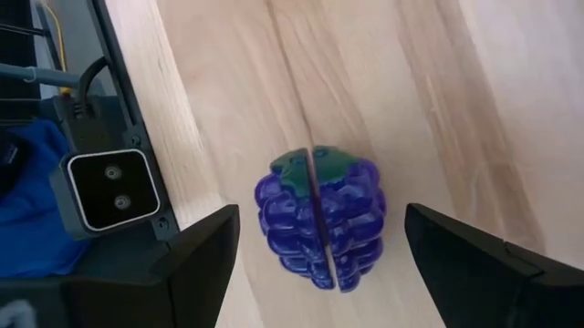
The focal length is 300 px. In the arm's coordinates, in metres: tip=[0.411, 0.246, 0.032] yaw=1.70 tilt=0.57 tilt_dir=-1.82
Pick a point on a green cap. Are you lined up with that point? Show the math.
Green cap: at (336, 164)
Going straight down, the gripper lands at: (321, 216)
Error right in the picture ≈ 0.005 m
Error up in the picture ≈ 0.020 m
Picture right, in the arm's axes = (cos(yaw), sin(yaw)) = (cos(1.70), sin(1.70)) = (-0.129, 0.992)
Picture up, in the arm's axes = (-sin(yaw), cos(yaw)) = (-0.992, -0.129)
Move = error right * picture right + error up * picture up = 0.005 * (-0.129, 0.992) + 0.020 * (-0.992, -0.129) = (-0.020, 0.002) m
Target = tip + move = (0.411, 0.246) + (-0.020, 0.002) = (0.391, 0.248) m
Distance to move = sqrt((-0.020)^2 + 0.002^2) = 0.02010 m
Lined up (within 0.02 m)? 0.02010 >= 0.02, so no
